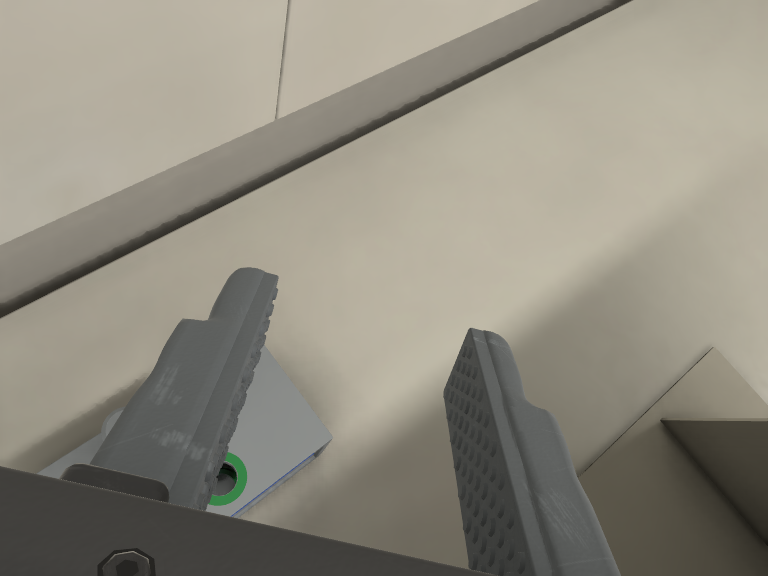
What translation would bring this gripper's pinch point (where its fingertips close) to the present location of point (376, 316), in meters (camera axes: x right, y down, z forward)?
(-0.001, 0.008, 0.284)

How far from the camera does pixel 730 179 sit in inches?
22.61

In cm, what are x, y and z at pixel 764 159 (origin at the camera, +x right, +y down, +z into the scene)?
(36.1, -12.2, 59.7)

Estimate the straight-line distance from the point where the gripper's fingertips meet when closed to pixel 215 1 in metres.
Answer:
0.217

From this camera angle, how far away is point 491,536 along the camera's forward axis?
0.104 meters

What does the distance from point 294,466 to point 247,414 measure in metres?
0.038

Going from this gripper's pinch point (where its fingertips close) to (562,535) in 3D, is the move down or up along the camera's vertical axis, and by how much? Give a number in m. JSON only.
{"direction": "down", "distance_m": 0.025}

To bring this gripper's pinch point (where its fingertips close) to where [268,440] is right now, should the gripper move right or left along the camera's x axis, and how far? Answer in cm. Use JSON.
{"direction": "left", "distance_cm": 5.7}

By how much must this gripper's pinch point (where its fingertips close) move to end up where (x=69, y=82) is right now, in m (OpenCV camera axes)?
(-0.134, -0.102, 0.125)

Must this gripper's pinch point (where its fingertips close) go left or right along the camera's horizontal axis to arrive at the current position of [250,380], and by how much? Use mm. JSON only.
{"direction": "left", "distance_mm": 23}

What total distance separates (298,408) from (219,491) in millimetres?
71

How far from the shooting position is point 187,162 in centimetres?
47.6

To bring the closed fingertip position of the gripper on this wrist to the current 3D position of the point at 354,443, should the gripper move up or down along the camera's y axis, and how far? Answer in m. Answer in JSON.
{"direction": "down", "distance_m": 0.086}

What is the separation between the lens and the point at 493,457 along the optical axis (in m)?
0.112

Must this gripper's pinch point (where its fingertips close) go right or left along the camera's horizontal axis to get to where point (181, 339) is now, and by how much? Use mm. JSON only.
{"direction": "left", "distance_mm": 31}

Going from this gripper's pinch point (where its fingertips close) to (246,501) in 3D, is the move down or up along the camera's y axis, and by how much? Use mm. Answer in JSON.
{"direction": "down", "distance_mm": 97}

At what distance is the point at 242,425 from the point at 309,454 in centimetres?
3.9

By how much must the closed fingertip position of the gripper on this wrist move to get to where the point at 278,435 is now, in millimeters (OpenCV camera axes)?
(-52, 68, 185)

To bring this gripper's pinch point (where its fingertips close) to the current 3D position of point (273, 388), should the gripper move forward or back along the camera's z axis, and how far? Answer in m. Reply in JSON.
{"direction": "forward", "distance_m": 0.195}

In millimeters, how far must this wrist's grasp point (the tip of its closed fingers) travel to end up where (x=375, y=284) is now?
294
